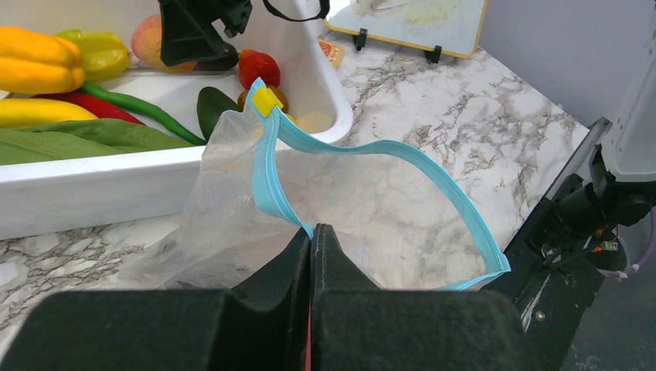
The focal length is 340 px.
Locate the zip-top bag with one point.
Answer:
(224, 201)

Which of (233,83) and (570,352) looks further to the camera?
(233,83)

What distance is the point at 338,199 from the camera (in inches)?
17.57

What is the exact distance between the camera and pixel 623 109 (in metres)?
0.360

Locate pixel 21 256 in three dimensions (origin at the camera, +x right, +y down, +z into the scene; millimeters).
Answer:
(-306, 66, 328)

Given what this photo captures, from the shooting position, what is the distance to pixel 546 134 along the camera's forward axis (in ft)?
2.038

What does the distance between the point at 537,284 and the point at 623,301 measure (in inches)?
5.38

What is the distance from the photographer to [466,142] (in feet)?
1.834

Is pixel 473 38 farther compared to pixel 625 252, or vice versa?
pixel 473 38

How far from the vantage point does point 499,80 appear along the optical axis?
26.53 inches

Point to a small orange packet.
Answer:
(333, 52)

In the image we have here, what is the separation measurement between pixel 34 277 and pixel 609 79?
36.68 inches

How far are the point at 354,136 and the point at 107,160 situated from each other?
337 millimetres

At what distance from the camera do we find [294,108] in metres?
0.442

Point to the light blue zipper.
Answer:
(379,149)

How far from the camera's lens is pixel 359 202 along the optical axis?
0.451 meters

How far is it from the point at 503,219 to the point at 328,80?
33.7 cm

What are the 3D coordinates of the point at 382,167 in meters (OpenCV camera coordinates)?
(0.075, -0.033, 0.490)

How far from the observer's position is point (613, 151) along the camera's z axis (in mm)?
391
